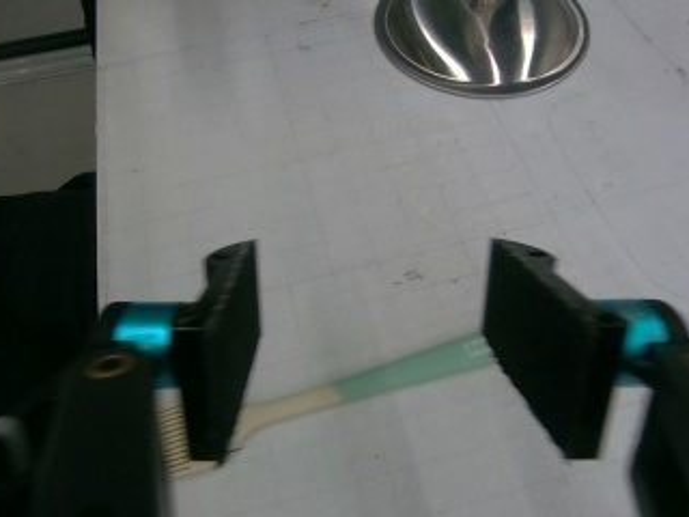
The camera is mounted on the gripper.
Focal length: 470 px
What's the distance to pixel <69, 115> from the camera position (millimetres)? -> Somewhere near 1132 millimetres.
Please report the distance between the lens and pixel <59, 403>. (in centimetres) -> Roughly 5.9 centimetres.
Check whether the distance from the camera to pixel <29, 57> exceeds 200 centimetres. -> no
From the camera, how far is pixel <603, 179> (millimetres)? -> Looks like 271 millimetres.
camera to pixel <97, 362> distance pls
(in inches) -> That's 2.6 inches.
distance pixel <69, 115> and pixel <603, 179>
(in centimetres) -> I'd say 123.7 centimetres.
